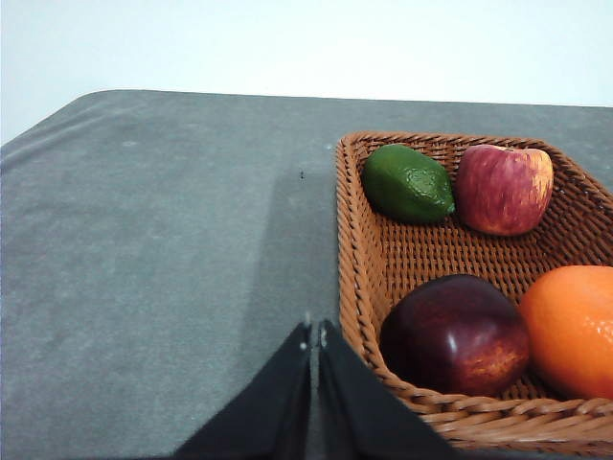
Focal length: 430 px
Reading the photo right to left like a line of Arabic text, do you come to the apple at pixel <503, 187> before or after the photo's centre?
Before
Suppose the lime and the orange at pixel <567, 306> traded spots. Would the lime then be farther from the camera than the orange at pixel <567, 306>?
No
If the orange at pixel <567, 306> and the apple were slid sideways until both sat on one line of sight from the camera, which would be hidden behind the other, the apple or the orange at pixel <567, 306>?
The apple
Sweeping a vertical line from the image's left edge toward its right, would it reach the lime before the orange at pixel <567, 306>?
Yes
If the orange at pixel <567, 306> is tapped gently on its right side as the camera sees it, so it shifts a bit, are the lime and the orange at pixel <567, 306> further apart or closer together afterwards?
Closer together
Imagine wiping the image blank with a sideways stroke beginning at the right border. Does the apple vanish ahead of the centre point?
Yes
